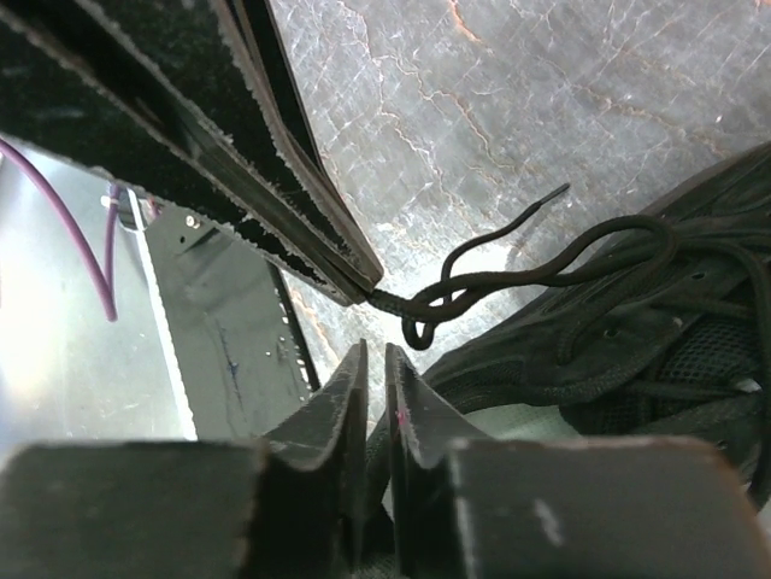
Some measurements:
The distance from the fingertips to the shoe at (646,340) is 0.076 m.
